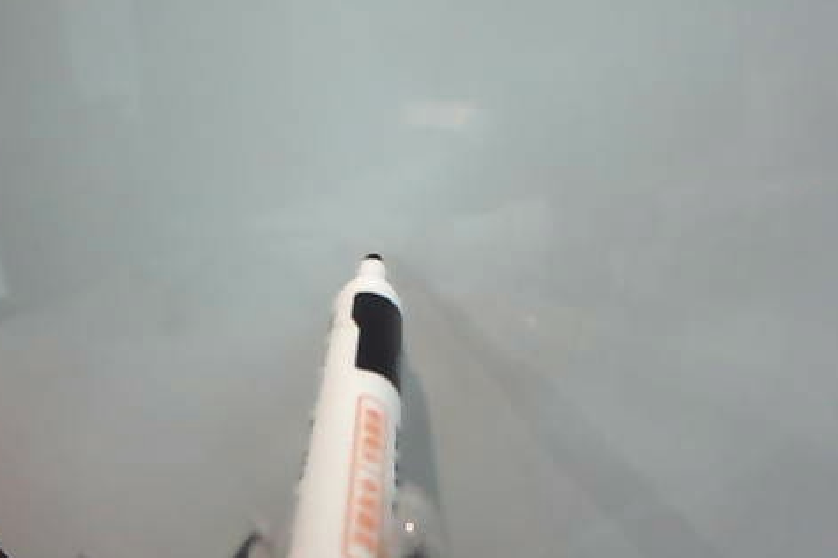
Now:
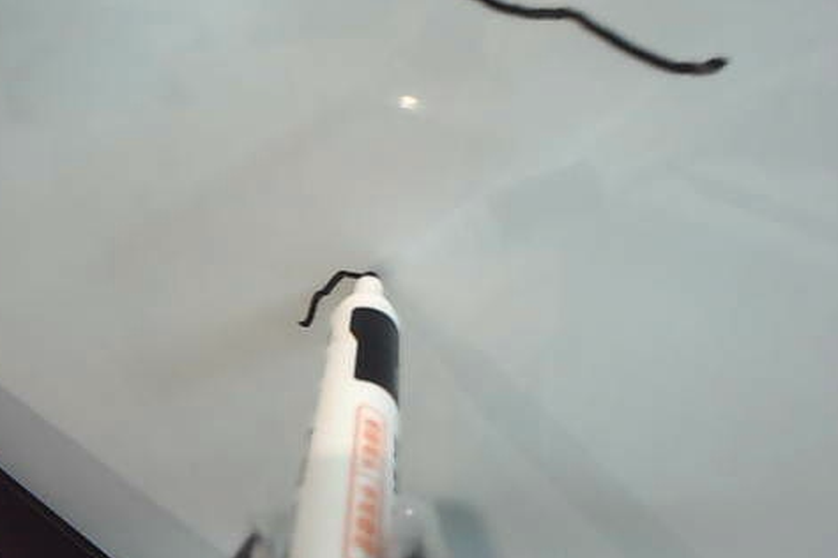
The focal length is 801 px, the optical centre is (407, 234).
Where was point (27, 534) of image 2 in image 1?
out of view
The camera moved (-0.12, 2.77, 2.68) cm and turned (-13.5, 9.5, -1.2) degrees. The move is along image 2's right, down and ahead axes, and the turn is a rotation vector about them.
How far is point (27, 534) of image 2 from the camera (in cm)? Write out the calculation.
In image 1: out of view, so can't triangulate
Depth ~ 43.0 cm
